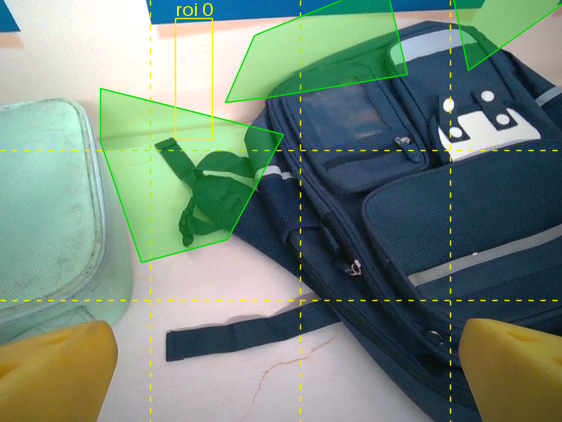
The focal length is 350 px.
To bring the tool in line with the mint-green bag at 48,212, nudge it left.
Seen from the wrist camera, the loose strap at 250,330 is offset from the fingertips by 32 mm to the left.
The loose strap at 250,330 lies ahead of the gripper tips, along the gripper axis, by 162 mm.
